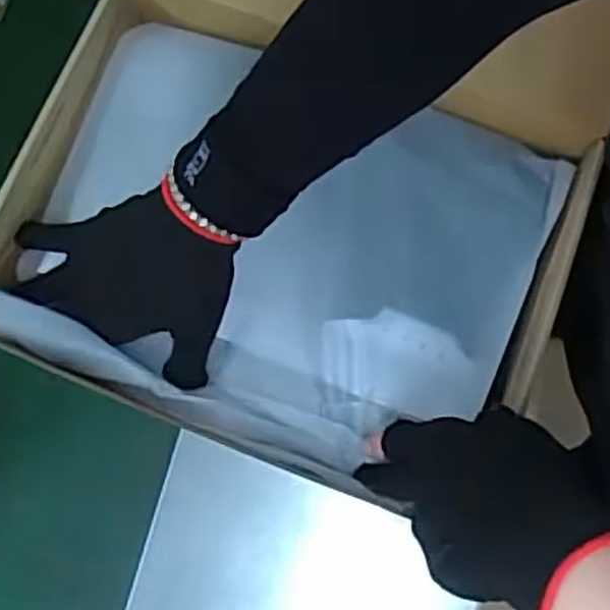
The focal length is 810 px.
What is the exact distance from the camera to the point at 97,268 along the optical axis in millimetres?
510

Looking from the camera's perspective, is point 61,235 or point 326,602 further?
point 326,602

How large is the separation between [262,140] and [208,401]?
0.166 meters

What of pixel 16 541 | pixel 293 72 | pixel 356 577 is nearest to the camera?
pixel 293 72

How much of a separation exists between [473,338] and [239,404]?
0.488 ft

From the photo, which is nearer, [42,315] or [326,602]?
[42,315]

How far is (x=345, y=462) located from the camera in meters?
0.510

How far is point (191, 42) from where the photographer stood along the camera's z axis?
549mm

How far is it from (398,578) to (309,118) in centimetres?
33.6

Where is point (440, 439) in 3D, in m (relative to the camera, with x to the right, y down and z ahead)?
(0.070, 0.067, 0.429)

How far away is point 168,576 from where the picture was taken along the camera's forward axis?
58.6 cm

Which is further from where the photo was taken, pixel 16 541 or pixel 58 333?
pixel 16 541

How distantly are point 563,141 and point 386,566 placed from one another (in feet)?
1.019

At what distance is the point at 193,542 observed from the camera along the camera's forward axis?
0.586 m

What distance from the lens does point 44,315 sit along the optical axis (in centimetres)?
49.1

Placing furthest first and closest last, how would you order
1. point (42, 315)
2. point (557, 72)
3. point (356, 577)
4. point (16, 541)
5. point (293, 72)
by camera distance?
point (16, 541) → point (356, 577) → point (42, 315) → point (557, 72) → point (293, 72)

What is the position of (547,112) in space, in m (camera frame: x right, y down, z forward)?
(0.147, -0.117, 0.479)

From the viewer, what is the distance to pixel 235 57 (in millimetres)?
550

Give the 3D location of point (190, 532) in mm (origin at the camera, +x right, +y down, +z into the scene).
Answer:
(-79, 154, 587)

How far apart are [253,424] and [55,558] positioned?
0.804ft

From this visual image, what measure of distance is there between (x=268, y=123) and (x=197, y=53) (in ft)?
0.569

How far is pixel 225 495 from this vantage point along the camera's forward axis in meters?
0.586

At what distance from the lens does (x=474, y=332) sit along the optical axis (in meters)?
0.510
